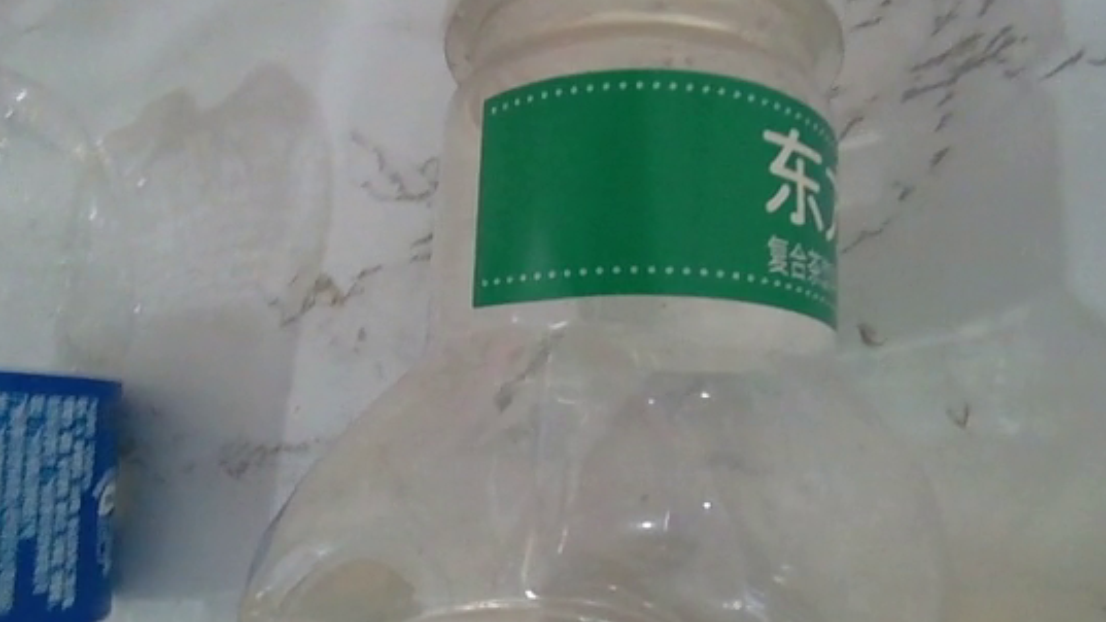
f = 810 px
Query: Guess how far the green label is from the lens. Measure in centimetres. Round it.
Result: The scene depth at the green label is 8 cm.
Query: Let me know the length of the green label. Measure in centimetres. Round it.
Result: The length of the green label is about 4 cm.
